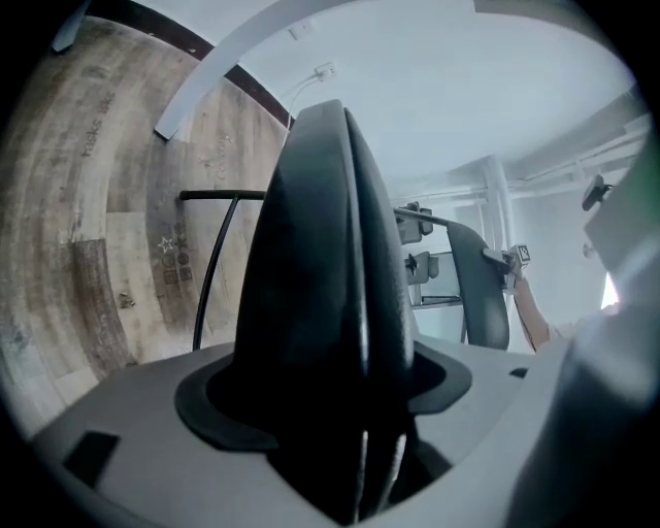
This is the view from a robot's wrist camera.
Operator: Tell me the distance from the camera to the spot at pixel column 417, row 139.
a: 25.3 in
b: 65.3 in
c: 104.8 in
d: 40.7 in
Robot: d
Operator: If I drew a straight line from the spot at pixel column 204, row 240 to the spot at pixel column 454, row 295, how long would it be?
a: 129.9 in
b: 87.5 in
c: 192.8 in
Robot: a
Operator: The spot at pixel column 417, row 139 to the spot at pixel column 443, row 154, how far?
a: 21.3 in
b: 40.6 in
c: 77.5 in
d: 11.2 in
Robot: a
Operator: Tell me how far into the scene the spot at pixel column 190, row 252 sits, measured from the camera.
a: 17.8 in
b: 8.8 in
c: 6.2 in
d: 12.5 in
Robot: d
